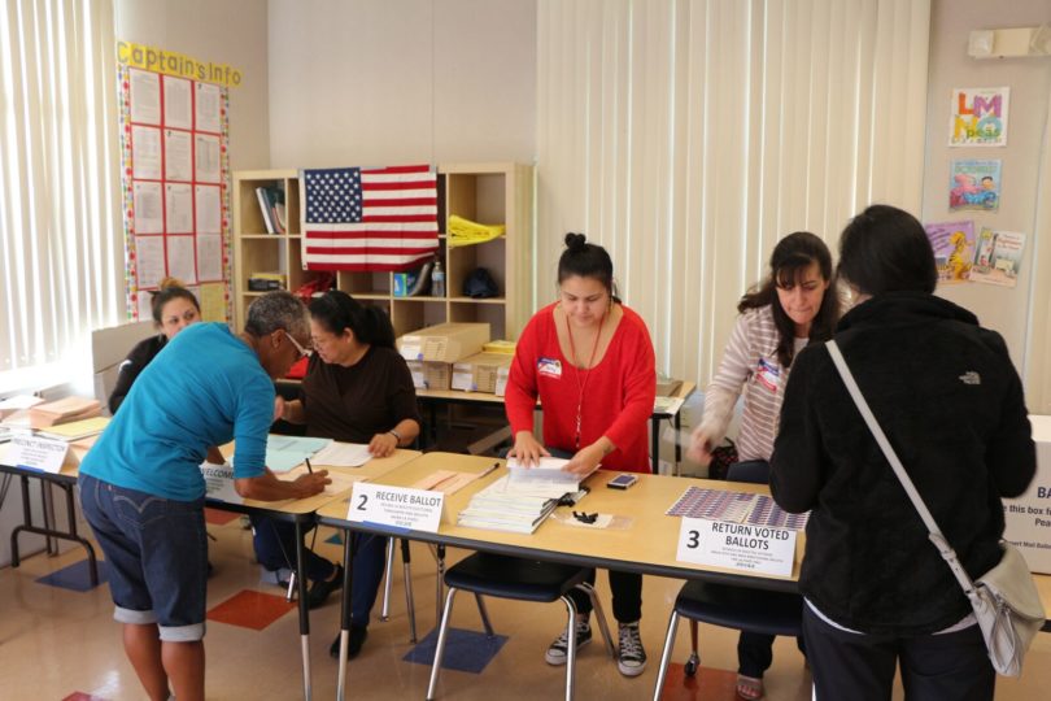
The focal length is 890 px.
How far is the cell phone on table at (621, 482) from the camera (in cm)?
251.7
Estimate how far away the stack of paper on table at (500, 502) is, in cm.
225.0
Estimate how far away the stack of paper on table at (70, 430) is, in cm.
309.8
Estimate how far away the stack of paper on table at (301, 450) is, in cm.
288.7
